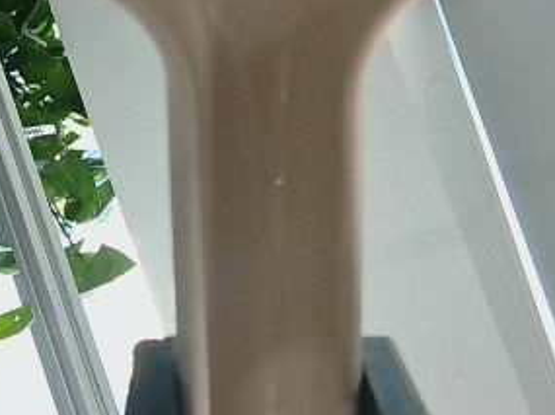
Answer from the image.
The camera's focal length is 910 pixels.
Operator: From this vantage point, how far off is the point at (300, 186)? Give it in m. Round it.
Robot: 0.14 meters from the camera.
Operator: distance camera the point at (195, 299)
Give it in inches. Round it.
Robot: Its depth is about 6 inches.
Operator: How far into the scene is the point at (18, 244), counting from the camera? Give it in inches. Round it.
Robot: 30 inches from the camera.
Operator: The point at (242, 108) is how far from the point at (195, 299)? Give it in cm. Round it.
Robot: Looks like 3 centimeters.
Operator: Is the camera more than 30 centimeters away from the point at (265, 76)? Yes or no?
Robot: No
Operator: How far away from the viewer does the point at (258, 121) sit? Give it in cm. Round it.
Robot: Close to 14 centimeters.
